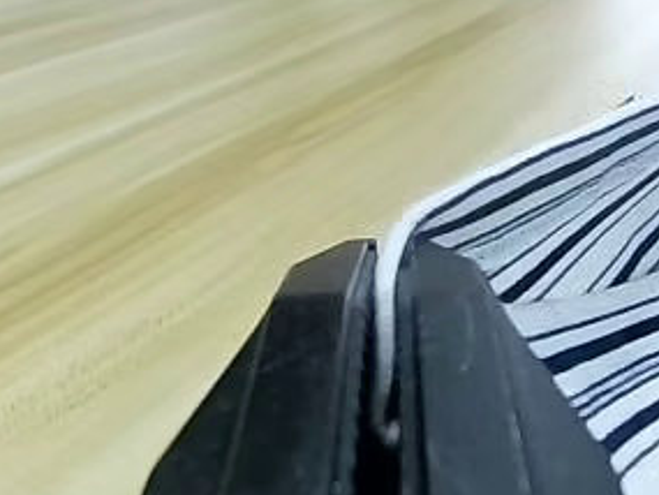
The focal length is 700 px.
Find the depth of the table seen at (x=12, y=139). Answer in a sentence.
Seen from the camera, the table seen at (x=12, y=139) lies at a depth of 408 millimetres.
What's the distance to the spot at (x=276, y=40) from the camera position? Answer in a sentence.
The camera's distance to the spot at (x=276, y=40) comes out to 552 millimetres.
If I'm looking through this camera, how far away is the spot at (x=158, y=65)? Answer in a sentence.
The spot at (x=158, y=65) sits 502 millimetres from the camera.
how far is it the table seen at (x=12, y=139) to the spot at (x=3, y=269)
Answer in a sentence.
The distance from the table seen at (x=12, y=139) to the spot at (x=3, y=269) is 128 millimetres.
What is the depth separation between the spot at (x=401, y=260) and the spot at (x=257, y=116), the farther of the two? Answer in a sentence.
The spot at (x=257, y=116) is more remote from the camera than the spot at (x=401, y=260) by 351 millimetres.
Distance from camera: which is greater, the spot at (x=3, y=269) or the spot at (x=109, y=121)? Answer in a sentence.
Of the spot at (x=3, y=269) and the spot at (x=109, y=121), the one sitting further away is the spot at (x=109, y=121).
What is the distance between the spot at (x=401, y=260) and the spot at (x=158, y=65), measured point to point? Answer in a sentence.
A straight line from the spot at (x=401, y=260) to the spot at (x=158, y=65) would be 458 millimetres long.
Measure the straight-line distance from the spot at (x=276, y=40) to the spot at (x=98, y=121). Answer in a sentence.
Measured in 3D, the distance from the spot at (x=276, y=40) to the spot at (x=98, y=121) is 179 millimetres.
